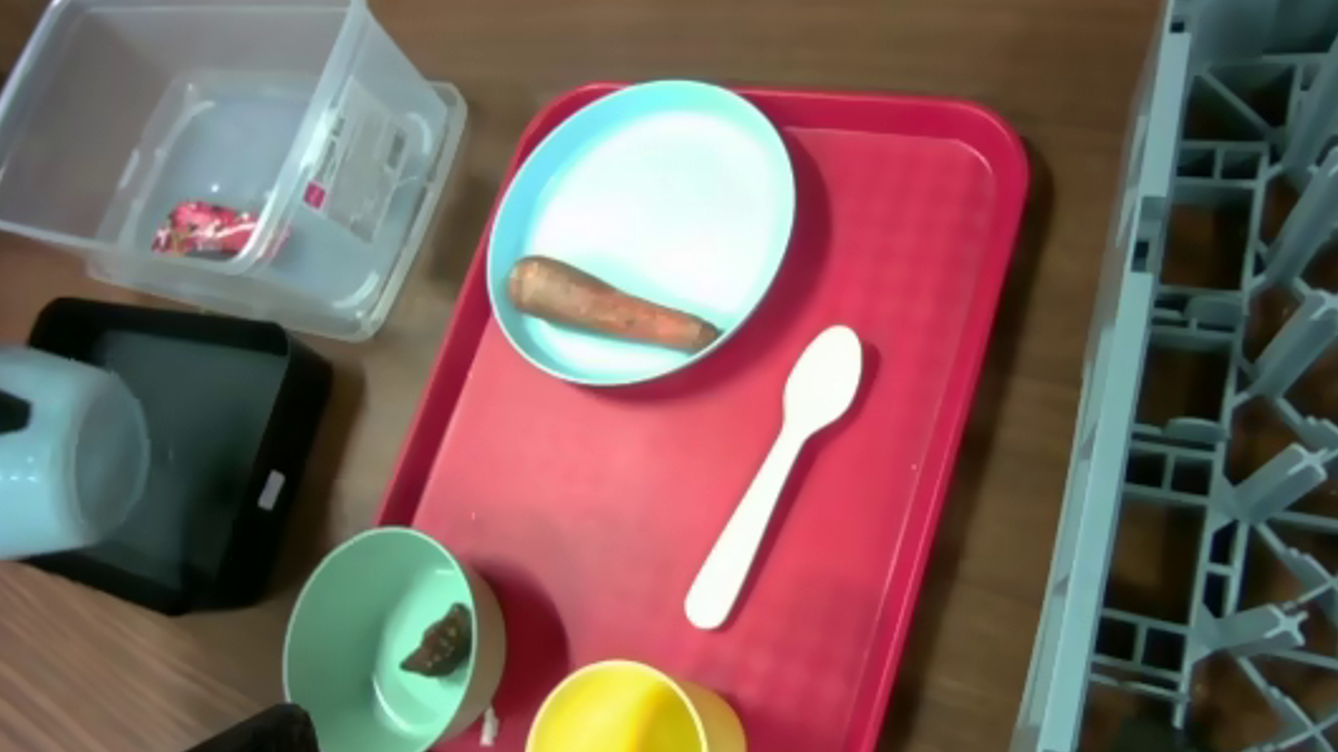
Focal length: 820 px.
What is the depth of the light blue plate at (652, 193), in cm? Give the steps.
True size ≈ 18.4 cm
Opposite edges: (521, 352), (759, 115)
Size in the image = √((759 − 521)² + (352 − 115)²) = 336 px
Depth = focal length × true size / size in the image = 820 × 18.4 / 336 = 44.9 cm
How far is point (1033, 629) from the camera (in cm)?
34.9
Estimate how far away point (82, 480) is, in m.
0.422
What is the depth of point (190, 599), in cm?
51.5
